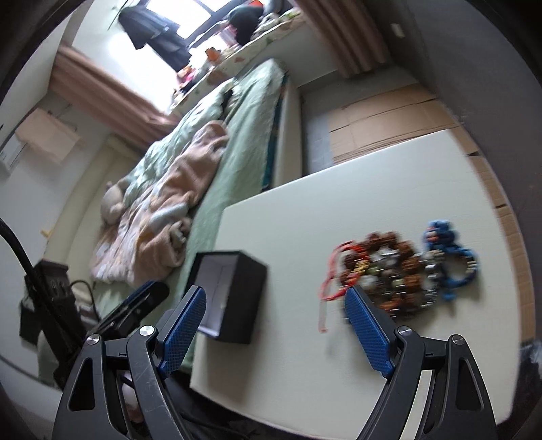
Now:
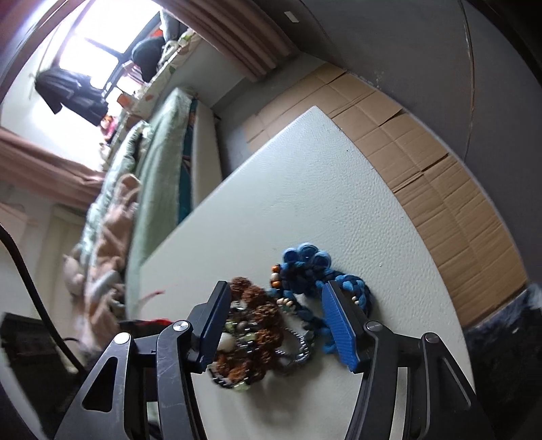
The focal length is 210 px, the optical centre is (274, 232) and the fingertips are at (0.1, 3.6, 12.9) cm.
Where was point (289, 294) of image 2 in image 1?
[443, 247]
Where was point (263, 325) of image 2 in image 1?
[411, 272]
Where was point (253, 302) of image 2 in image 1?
[406, 253]
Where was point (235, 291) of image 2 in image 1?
[389, 242]
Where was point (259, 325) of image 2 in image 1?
[407, 272]
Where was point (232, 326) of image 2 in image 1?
[377, 271]
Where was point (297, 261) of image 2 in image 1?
[441, 229]
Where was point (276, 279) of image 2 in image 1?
[433, 235]
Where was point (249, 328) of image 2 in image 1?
[395, 276]
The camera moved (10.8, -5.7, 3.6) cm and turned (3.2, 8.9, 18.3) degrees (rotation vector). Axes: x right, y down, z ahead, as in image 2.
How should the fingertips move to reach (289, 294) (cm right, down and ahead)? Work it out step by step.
Match in image 1: (443, 247)
Lens distortion: too large to triangulate
Depth ≈ 12.8 cm
Right of the camera = (x - centre x) * depth / focal length = (289 - 274) * 12.8 / 210 = 0.9 cm
Down from the camera = (y - centre y) * depth / focal length = (294 - 232) * 12.8 / 210 = 3.8 cm
Offset = (right, down, depth) - fingertips = (0.9, 3.8, 12.8) - (0.1, 3.6, 12.9) = (0.8, 0.2, -0.1) cm
Between the fingers? yes
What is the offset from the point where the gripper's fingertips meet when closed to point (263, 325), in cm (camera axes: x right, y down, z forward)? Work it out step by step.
Match in image 1: (411, 272)
Lens distortion: too large to triangulate
Depth ≈ 13.6 cm
Right of the camera ≈ -0.7 cm
Down from the camera ≈ 6.4 cm
Offset = (right, down, depth) - fingertips = (-0.7, 6.4, 13.6) - (0.1, 3.6, 12.9) = (-0.8, 2.8, 0.7) cm
Between the fingers? no
